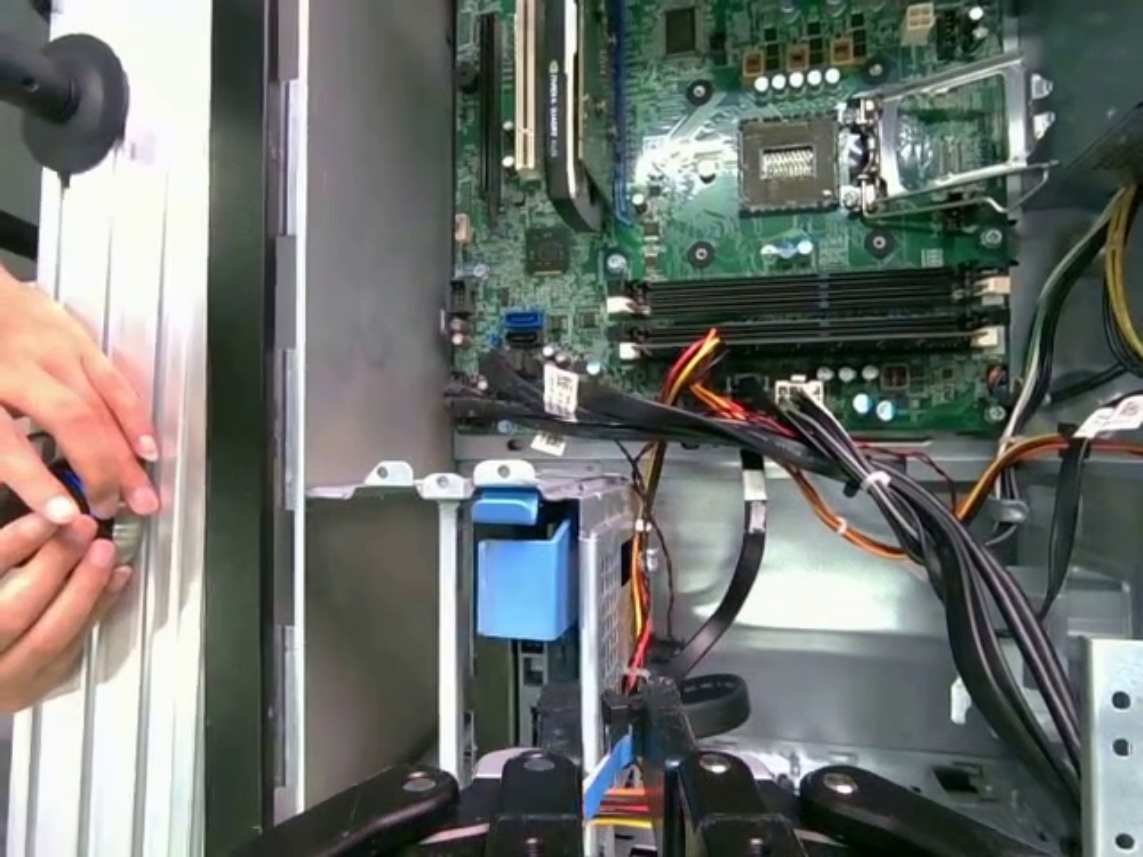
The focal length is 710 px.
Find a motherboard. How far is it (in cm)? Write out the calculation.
Position in the image: (684, 168)
Opposite edges: (456, 218), (1008, 218)
Size in the image = 1008 - 456 = 552 px
Real size ≈ 24.0 cm
Distance from the camera = focal length · real size / size in the image = 710 · 24.0 / 552 = 30.9 cm
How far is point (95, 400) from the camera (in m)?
0.389
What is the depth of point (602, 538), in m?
0.208
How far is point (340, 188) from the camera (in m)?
0.252
